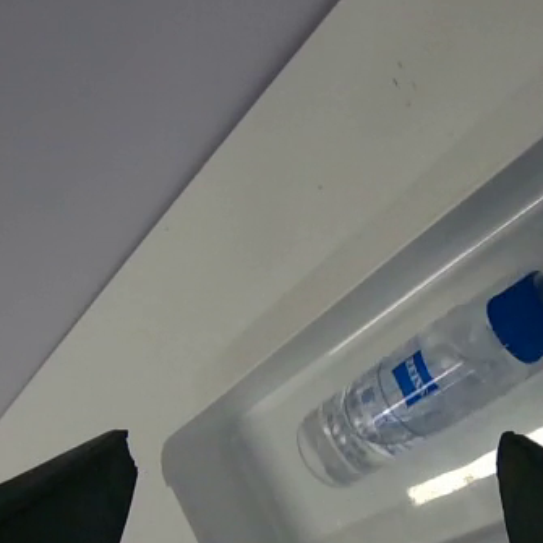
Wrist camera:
Q: How far apart are the fingertips and the blue-capped bottle @ (409,386) (cm)? Number only.
A: 7.1
